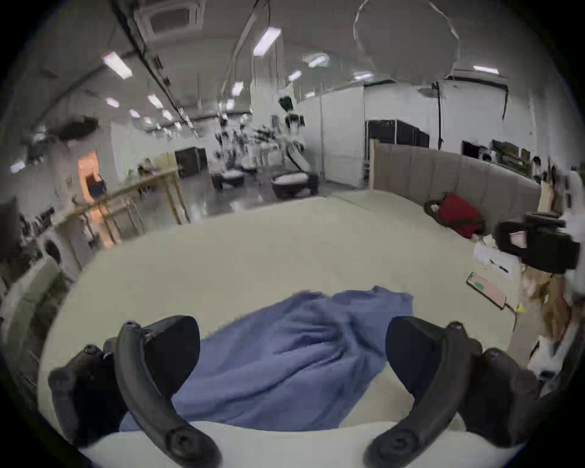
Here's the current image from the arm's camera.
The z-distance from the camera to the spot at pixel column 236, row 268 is 0.48 meters.
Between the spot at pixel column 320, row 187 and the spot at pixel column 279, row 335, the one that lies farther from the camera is the spot at pixel column 320, row 187.
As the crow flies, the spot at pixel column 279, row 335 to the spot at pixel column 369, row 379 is 0.18 meters.
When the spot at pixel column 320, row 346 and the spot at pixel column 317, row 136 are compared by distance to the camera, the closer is the spot at pixel column 320, row 346.
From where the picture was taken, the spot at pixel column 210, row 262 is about 0.51 meters away.
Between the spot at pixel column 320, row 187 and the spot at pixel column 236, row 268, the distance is 2.76 meters.
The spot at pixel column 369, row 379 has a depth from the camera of 0.19 meters.
